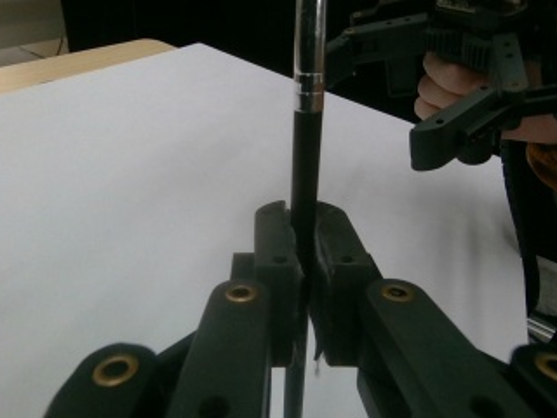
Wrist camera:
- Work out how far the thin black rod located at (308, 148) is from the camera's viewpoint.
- 84 mm
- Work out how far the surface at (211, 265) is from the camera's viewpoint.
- 252 mm
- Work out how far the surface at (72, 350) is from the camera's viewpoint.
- 186 mm
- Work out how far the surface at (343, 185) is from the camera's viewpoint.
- 367 mm
